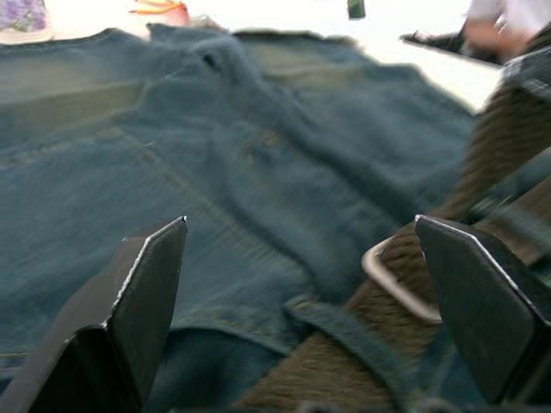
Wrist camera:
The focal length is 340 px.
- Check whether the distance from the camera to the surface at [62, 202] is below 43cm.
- yes
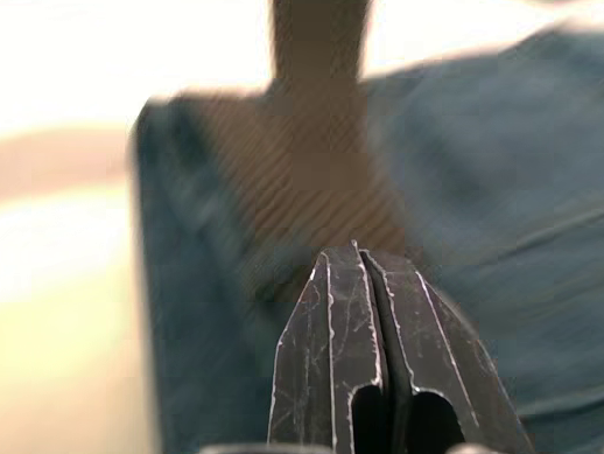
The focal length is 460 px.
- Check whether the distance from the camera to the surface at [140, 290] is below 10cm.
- no
